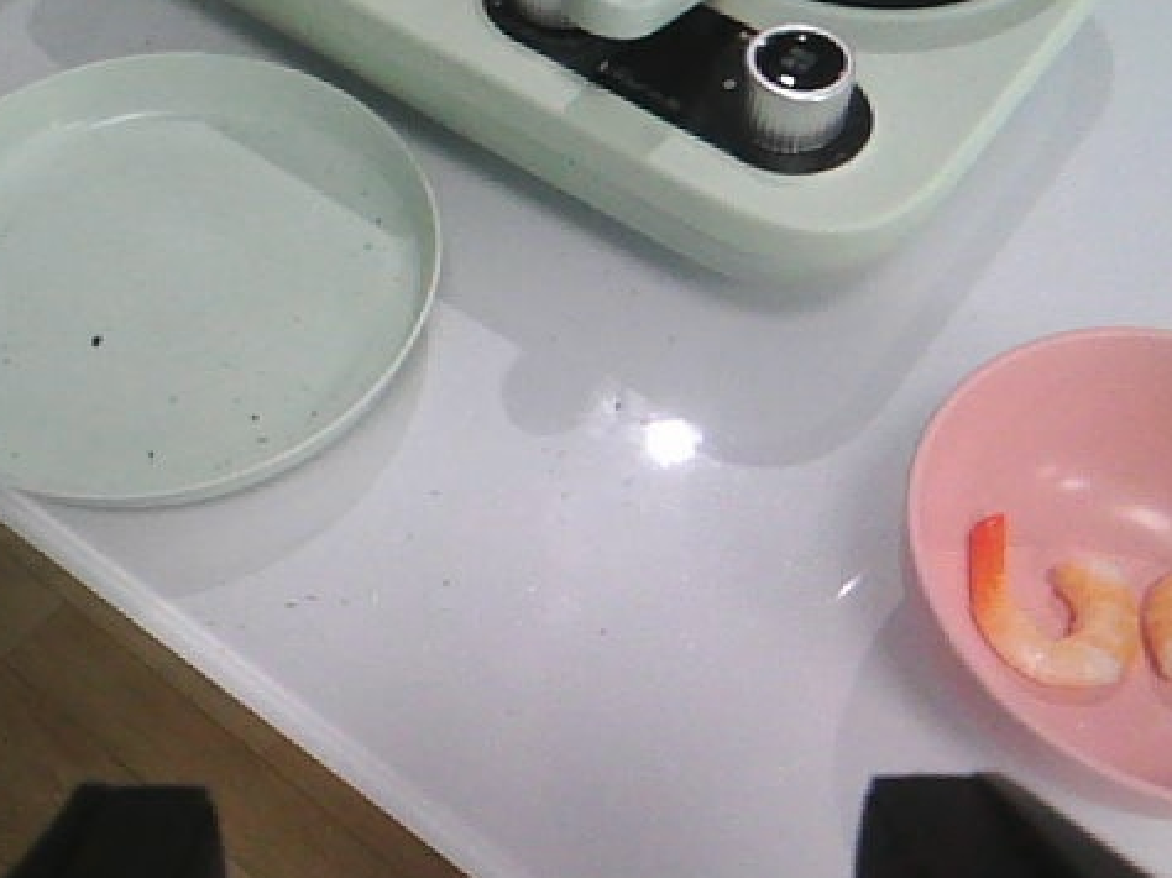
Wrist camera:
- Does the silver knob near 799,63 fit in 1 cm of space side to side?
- No.
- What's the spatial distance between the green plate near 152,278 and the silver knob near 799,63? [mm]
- ~216 mm.
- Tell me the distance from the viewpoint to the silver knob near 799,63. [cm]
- ~35.0 cm.
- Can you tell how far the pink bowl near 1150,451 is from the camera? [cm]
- ~34.7 cm.
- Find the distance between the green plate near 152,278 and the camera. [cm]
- ~40.7 cm.
